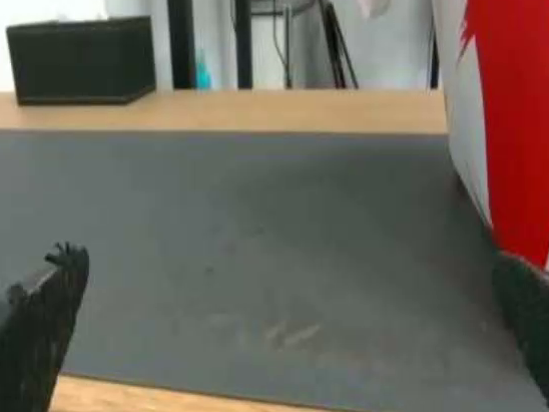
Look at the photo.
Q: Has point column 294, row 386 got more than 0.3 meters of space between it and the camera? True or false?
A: False
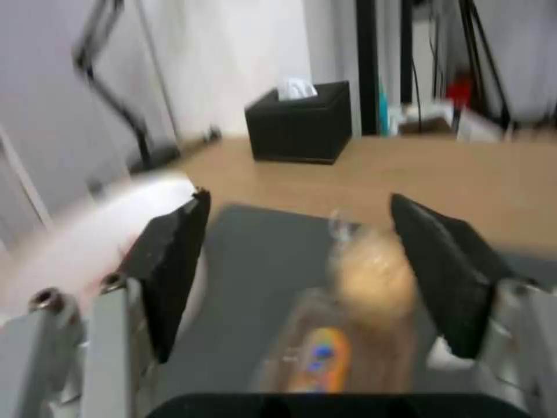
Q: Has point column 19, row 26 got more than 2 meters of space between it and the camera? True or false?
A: False
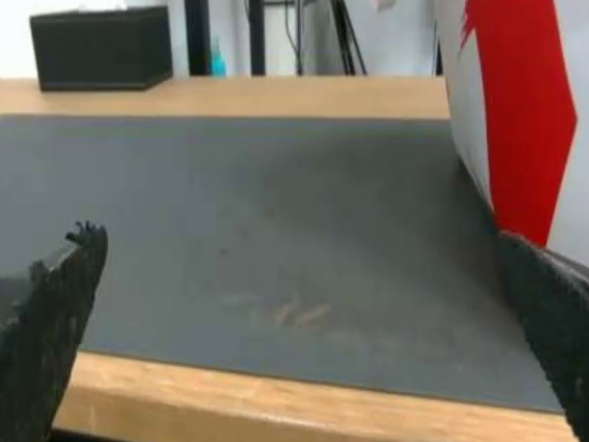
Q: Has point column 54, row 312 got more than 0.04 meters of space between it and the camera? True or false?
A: True
